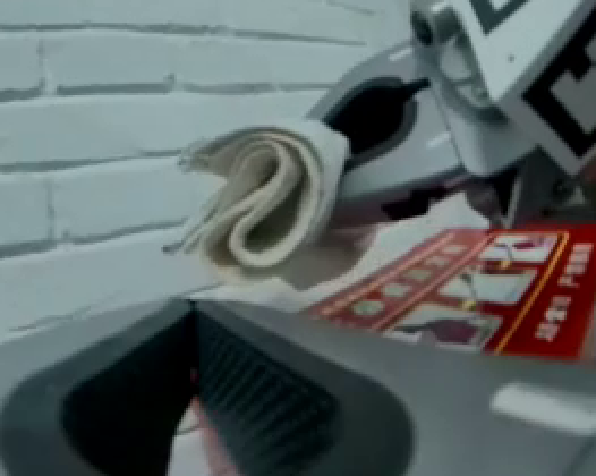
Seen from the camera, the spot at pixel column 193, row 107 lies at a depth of 11.5 inches.
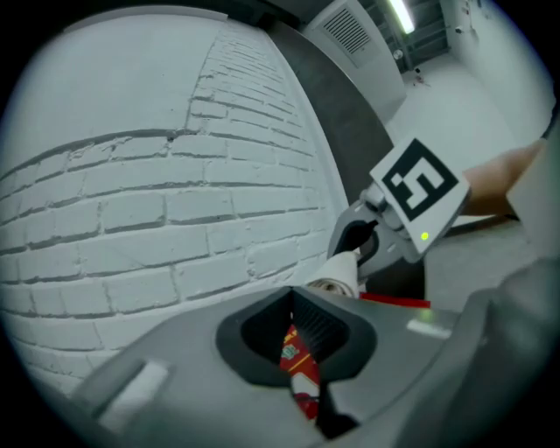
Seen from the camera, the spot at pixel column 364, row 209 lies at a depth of 6.2 inches.
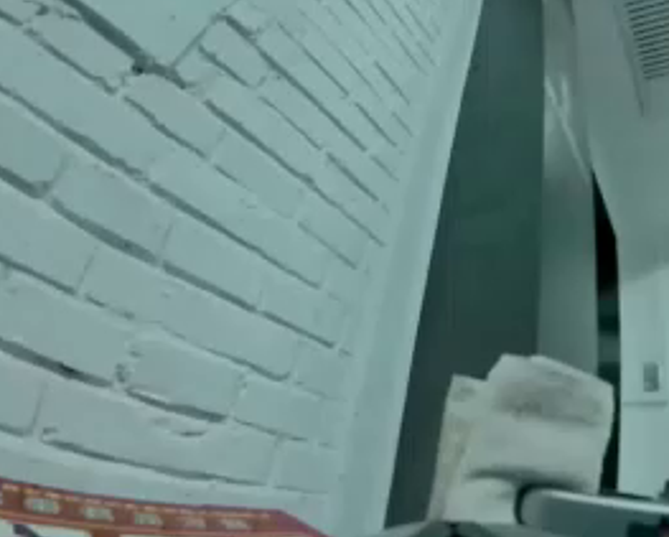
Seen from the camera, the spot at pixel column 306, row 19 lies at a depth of 23.5 inches.
